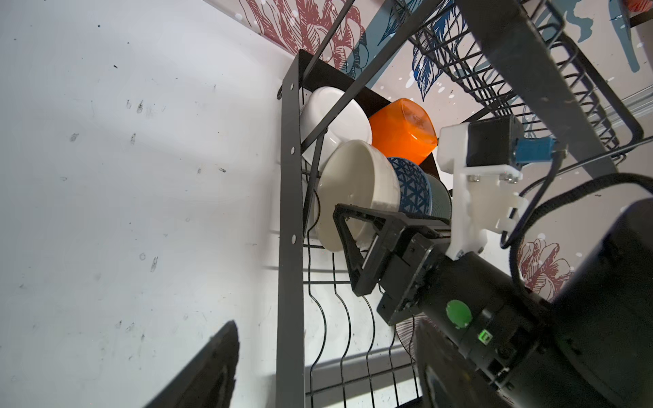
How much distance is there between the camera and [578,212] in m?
0.610

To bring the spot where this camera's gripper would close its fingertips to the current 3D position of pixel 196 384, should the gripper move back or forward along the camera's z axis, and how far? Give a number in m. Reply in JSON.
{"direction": "back", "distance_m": 0.029}

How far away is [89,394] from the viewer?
0.505 feet

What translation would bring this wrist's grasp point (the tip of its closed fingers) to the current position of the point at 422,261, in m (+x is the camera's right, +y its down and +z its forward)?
(0.062, -0.014, 0.049)

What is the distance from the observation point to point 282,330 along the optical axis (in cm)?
19.5

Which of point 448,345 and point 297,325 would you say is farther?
point 297,325

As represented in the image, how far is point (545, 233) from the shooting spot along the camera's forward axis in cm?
65.7

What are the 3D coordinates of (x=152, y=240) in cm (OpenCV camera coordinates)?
(-15.3, 3.5, 20.4)

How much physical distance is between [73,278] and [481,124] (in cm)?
30.5

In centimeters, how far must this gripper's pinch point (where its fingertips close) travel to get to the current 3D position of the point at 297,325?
9.9

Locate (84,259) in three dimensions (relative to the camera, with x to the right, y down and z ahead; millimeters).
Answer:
(-185, 43, 176)

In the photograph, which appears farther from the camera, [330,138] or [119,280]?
[330,138]

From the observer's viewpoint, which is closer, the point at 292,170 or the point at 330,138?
the point at 292,170

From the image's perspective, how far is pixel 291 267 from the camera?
0.672 ft

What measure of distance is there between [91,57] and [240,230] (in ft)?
0.719

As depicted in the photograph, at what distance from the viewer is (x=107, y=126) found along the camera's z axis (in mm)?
216

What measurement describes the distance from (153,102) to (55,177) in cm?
10.9

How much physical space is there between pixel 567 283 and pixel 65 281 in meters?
0.308

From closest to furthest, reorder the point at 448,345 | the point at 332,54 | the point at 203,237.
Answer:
the point at 448,345 → the point at 203,237 → the point at 332,54

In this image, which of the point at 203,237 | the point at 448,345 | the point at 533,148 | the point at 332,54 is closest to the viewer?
the point at 448,345

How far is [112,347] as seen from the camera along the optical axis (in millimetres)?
167

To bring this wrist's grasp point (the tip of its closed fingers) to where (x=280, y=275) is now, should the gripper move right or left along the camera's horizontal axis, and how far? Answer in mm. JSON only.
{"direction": "left", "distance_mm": 41}

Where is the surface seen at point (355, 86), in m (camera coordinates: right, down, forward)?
(0.024, -0.083, 0.182)

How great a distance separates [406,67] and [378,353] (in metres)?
0.508

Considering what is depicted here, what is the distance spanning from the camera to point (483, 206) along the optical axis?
15.7 cm

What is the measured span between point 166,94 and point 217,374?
0.286 metres

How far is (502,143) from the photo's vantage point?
5.48 inches
